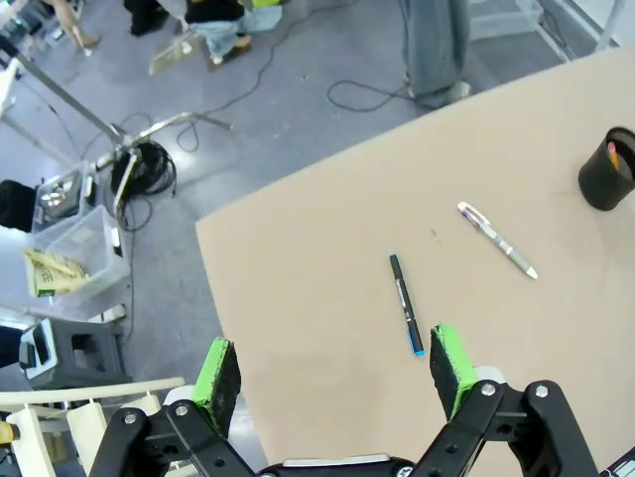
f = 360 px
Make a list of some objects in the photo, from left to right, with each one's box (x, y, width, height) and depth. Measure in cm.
- metal tripod stand: [0, 36, 233, 177]; 158.2 cm
- gray step stool: [20, 319, 112, 71]; 109.9 cm
- yellow bag: [23, 249, 65, 48]; 147.1 cm
- clear plastic bin: [32, 162, 66, 76]; 167.6 cm
- clear plastic bin: [46, 206, 84, 101]; 173.3 cm
- black cable: [110, 141, 67, 92]; 175.1 cm
- black pen: [390, 254, 34, 102]; 41.7 cm
- silver pen: [457, 202, 81, 77]; 44.8 cm
- black cable: [538, 0, 39, 60]; 151.7 cm
- black pen holder: [578, 127, 57, 84]; 36.2 cm

